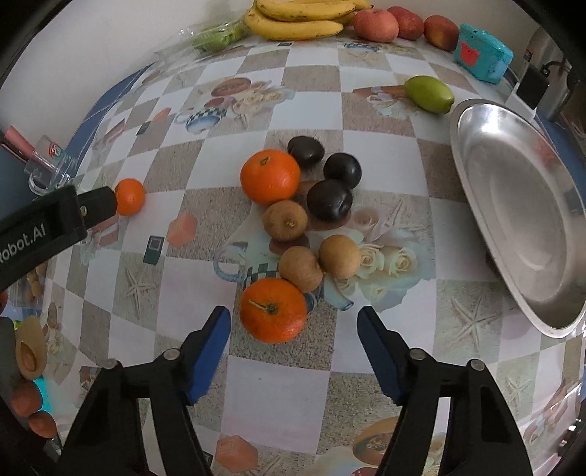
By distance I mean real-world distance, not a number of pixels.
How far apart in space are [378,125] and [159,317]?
0.792 ft

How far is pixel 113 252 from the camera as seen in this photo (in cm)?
17.3

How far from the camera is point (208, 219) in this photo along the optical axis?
0.16 metres

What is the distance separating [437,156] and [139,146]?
1.068 feet

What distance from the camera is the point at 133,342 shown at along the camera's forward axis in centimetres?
14.4

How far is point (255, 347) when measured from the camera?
0.13 m

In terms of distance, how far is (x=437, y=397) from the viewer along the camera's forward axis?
0.05 metres

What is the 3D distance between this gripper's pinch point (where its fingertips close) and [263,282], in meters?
0.03

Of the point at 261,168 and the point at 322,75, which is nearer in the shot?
the point at 261,168

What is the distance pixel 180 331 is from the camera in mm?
141

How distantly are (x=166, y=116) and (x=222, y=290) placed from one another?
0.24m

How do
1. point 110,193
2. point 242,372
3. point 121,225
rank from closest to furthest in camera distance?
point 110,193 → point 242,372 → point 121,225

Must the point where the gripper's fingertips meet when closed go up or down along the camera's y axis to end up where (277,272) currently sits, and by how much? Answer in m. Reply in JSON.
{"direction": "up", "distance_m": 0.023}

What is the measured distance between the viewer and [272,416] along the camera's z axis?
0.12 metres

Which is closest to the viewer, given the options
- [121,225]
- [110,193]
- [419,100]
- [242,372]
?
[110,193]

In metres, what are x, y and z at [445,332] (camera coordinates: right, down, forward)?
(0.100, 0.052, 0.114)

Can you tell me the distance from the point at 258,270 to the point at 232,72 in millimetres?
271

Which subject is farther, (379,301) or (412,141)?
(412,141)

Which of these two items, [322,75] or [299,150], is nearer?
[299,150]

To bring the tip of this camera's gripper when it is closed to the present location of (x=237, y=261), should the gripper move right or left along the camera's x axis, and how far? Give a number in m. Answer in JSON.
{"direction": "left", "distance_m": 0.038}

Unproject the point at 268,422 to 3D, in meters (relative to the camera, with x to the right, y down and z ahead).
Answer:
(-0.015, 0.111, 0.115)

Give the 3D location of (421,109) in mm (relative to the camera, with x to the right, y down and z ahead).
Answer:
(130, -143, 164)

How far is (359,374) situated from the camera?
4.61 inches

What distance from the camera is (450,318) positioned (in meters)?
0.12

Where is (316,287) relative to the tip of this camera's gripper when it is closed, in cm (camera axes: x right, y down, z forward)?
(1.4, -1.5, 0.8)

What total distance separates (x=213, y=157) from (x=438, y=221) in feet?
0.63

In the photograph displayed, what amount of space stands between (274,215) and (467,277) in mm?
139
